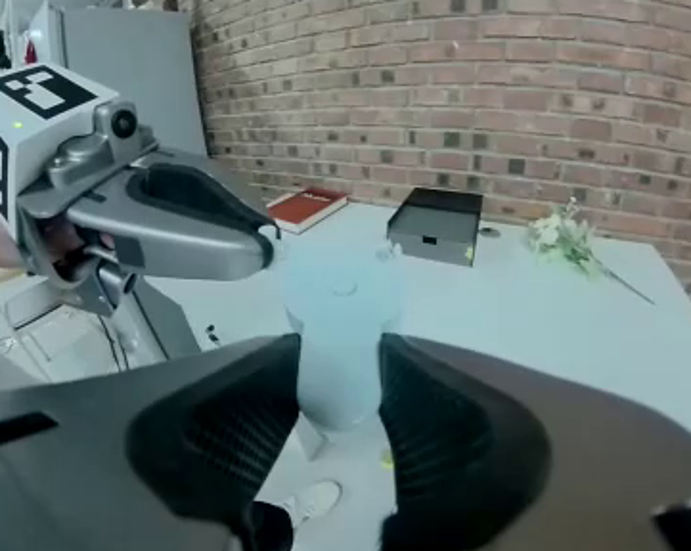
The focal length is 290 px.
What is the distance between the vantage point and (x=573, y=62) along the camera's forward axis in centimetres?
43.8

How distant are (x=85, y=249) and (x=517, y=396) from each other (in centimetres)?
21.0

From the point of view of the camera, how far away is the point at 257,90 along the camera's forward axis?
881 mm

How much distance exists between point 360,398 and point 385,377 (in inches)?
0.50

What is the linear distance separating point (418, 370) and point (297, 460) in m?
1.115

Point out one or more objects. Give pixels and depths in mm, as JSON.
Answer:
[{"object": "pale tape measure", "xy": [339, 308], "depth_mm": 120}]

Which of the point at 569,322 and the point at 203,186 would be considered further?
the point at 569,322

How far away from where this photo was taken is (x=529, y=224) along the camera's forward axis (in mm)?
722

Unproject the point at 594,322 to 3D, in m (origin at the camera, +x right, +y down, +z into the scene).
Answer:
(0.438, 0.108, 0.435)

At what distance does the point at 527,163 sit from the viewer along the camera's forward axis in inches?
24.90

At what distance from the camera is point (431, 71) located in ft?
1.985

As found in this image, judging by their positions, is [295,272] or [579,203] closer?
[295,272]

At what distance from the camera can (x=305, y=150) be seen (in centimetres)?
93.1

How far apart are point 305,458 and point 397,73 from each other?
4.112ft

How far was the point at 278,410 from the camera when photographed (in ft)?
0.321

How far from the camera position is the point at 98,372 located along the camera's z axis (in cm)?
141.9

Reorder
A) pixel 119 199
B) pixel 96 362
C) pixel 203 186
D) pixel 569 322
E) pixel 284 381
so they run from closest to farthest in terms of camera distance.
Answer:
pixel 284 381 < pixel 119 199 < pixel 203 186 < pixel 569 322 < pixel 96 362

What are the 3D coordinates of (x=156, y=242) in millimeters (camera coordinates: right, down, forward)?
(-87, -12, 120)
